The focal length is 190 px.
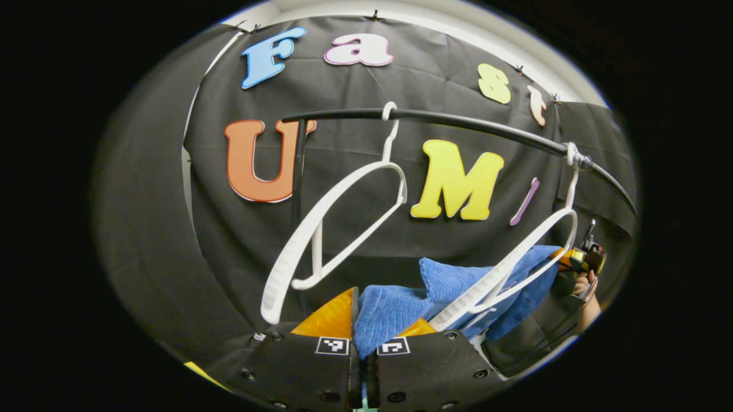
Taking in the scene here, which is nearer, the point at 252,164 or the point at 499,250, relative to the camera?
the point at 252,164

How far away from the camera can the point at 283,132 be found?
411 millimetres

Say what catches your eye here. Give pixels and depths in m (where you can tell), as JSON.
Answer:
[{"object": "blue cloth", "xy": [458, 286]}, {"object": "black rail", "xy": [458, 121], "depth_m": 0.152}, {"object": "empty hanger", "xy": [327, 229]}]

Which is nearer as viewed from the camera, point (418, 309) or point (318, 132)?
point (418, 309)

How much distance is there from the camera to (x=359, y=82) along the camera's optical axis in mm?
390

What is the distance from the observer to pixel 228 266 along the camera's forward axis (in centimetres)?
52.7

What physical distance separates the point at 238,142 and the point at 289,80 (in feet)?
0.818

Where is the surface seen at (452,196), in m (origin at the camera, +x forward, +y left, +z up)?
(0.517, -0.265, 0.045)

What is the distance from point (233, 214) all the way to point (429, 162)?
0.617 meters

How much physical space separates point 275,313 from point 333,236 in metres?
0.453

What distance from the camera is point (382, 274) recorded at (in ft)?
1.908

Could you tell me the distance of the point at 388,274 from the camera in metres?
0.586

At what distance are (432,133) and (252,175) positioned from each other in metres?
0.529

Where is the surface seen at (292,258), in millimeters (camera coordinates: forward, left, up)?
(85, 37, -28)

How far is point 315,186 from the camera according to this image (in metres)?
0.482

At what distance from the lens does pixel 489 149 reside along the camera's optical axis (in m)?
0.485

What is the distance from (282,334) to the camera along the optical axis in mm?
60

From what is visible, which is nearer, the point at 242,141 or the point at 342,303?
the point at 342,303
